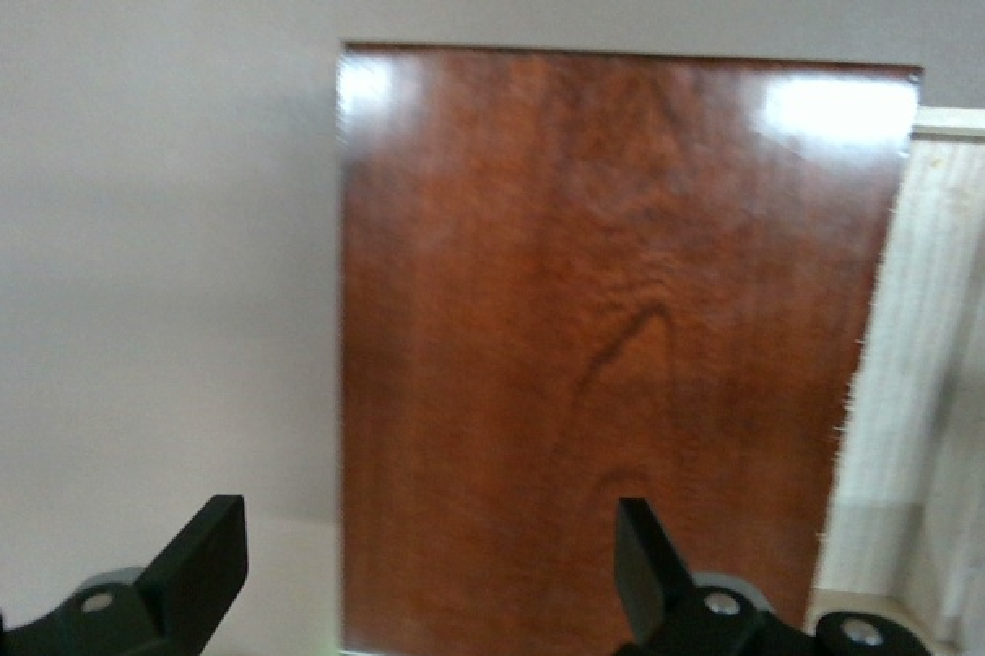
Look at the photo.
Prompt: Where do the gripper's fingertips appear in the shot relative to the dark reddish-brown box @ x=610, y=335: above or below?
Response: below

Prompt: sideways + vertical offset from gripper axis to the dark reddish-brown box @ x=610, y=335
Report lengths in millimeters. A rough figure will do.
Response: right 79 millimetres / up 28 millimetres

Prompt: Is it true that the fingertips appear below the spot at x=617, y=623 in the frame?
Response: no

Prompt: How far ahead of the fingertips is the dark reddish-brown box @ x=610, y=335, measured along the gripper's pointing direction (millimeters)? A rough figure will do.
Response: about 148 millimetres

